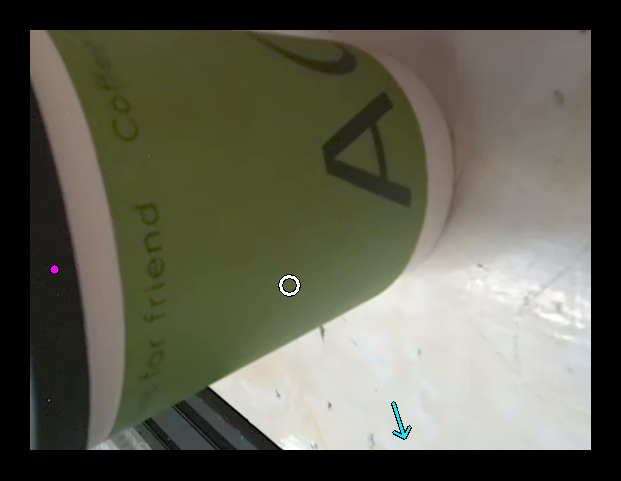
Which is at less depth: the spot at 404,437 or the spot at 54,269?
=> The spot at 54,269
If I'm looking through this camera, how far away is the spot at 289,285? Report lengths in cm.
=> 11.0 cm
